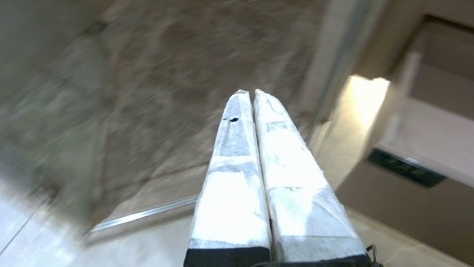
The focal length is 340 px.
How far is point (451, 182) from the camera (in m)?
0.441
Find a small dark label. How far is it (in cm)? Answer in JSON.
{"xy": [404, 166], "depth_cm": 46.4}
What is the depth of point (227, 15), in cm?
116.4
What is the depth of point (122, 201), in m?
0.824
